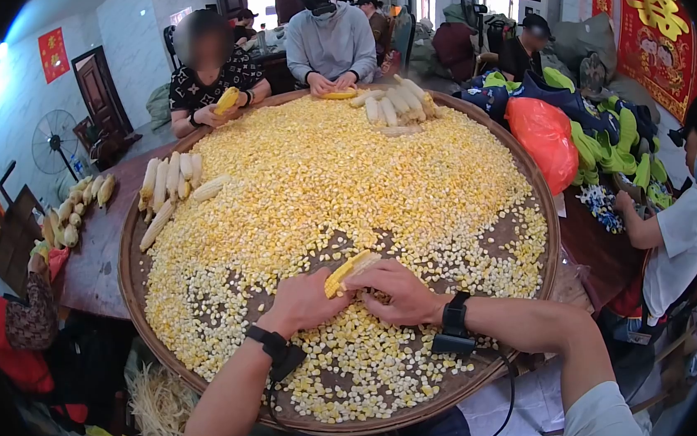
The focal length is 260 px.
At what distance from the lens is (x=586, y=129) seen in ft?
1.895

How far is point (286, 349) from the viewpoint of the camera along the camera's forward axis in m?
0.358

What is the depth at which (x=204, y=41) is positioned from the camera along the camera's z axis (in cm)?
75.4

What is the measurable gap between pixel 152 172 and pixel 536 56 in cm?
200.0

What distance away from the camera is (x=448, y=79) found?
239.3 cm

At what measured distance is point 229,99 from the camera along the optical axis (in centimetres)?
75.5

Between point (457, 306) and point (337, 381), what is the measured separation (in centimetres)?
22.7

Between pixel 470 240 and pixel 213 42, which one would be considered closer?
pixel 470 240

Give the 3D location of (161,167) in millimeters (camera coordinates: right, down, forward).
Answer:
(-606, -158, 649)

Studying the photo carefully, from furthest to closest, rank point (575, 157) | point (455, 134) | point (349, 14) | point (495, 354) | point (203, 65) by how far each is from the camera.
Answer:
1. point (349, 14)
2. point (203, 65)
3. point (455, 134)
4. point (575, 157)
5. point (495, 354)

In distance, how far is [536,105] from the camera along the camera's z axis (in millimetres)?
505

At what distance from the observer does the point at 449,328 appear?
1.160 feet

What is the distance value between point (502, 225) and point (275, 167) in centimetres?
55.9

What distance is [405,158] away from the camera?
645 mm

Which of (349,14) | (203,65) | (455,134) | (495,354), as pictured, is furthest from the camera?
(349,14)

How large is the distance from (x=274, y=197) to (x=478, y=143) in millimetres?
604

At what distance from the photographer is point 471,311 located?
12.95 inches

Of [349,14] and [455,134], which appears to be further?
[349,14]

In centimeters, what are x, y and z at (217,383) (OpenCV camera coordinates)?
(-17.4, 21.9, 25.0)

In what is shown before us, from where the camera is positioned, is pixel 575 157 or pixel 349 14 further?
pixel 349 14

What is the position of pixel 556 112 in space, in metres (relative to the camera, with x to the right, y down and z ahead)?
(0.562, -0.283, 0.470)

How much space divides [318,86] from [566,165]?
935 mm

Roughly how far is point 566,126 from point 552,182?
0.170 meters
